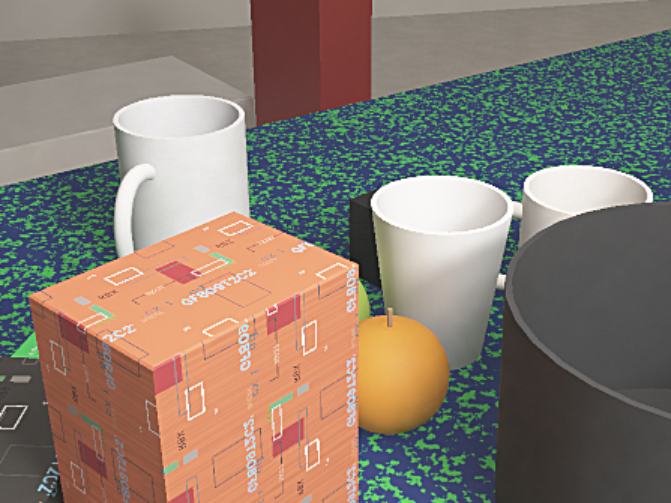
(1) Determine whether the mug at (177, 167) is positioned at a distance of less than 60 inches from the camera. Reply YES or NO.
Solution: YES
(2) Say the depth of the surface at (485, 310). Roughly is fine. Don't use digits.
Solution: twenty-three inches
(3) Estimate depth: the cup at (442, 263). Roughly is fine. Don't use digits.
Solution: twenty-two inches
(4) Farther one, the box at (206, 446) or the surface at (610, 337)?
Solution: the surface at (610, 337)
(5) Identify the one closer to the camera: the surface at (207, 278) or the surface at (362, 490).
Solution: the surface at (207, 278)
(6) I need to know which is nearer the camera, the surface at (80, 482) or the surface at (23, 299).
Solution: the surface at (80, 482)
